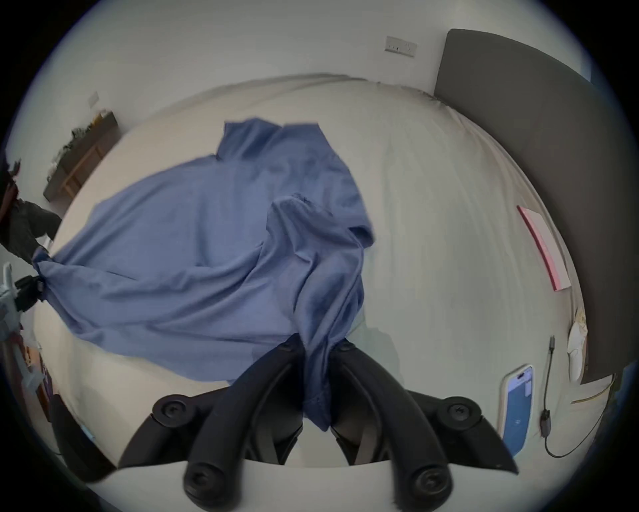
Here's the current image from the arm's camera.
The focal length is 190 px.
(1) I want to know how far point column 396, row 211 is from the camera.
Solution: 0.234 m
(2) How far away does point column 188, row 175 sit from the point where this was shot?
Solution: 0.267 m
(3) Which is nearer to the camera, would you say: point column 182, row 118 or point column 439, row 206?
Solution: point column 439, row 206
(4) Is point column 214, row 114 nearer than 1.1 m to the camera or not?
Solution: yes
